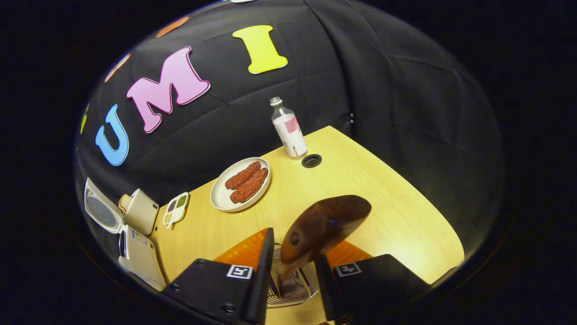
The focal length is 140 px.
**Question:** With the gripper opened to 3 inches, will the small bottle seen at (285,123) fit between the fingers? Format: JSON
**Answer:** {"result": true}

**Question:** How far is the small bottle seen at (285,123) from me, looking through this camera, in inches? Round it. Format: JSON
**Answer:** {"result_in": 14}

